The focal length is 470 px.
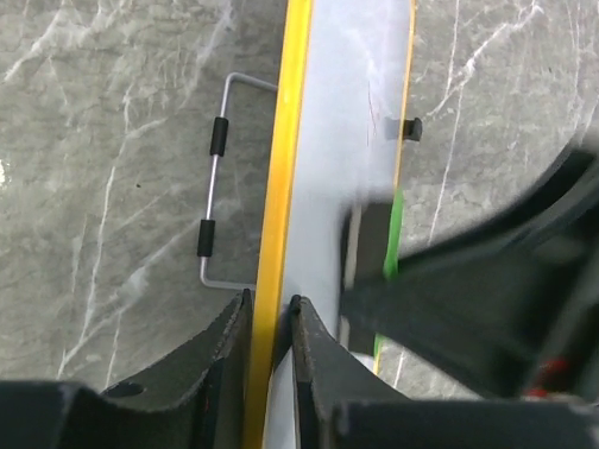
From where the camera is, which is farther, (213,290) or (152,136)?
(213,290)

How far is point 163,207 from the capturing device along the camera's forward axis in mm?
312

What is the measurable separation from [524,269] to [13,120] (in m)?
0.28

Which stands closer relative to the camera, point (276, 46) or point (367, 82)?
point (367, 82)

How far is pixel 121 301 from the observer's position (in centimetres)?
29.8

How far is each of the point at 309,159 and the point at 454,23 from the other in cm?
38.8

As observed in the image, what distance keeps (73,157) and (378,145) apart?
0.18 meters

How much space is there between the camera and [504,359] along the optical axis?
17.9cm

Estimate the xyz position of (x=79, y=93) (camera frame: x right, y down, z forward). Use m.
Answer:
(-0.135, -0.080, 0.285)

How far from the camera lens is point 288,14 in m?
0.13

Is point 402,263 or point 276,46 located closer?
point 402,263

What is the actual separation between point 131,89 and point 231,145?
0.08 meters

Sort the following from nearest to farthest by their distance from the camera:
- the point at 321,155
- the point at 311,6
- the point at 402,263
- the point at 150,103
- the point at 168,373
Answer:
the point at 168,373
the point at 311,6
the point at 321,155
the point at 402,263
the point at 150,103

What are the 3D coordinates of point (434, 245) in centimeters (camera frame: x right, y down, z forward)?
(6.3, 1.0, 22.0)

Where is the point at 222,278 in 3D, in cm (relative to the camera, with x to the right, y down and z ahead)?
(-5.6, 3.9, 33.5)

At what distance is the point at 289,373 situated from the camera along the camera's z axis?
0.465 feet

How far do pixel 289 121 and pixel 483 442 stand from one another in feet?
0.35

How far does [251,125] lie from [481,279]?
0.723ft

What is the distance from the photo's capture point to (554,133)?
1.844ft

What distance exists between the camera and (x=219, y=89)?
334mm

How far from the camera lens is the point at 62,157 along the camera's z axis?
0.28m

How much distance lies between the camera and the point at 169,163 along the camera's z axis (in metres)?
0.31

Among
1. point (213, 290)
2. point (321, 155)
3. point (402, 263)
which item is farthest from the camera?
point (213, 290)
